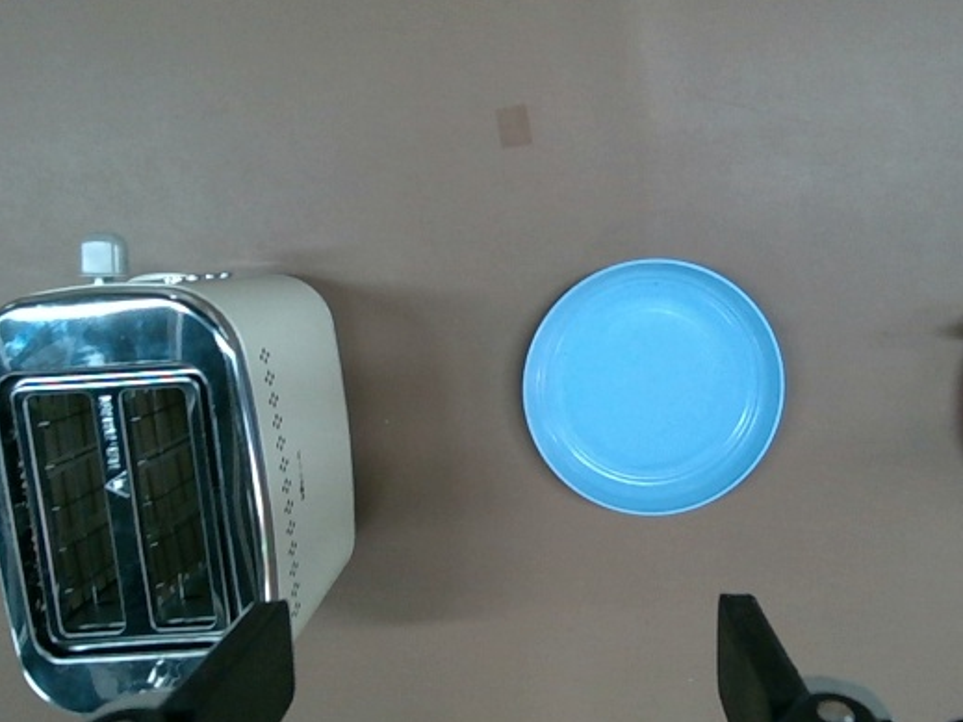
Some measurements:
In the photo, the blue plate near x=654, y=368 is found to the right of the gripper.
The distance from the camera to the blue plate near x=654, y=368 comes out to 56.0 cm.
